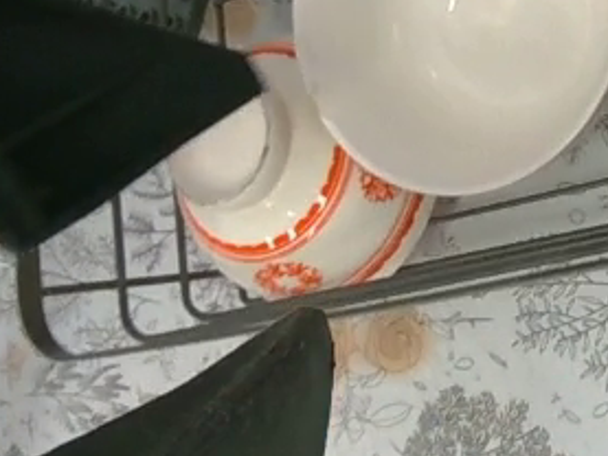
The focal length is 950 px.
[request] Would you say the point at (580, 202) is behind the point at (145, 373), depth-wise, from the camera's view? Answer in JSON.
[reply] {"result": false}
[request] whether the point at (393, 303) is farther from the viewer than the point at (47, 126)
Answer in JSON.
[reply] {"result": true}
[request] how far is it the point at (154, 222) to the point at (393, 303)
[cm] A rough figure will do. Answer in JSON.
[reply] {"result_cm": 14}
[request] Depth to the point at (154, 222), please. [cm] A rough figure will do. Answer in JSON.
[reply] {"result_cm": 48}
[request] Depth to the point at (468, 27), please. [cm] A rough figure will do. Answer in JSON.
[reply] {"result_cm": 31}
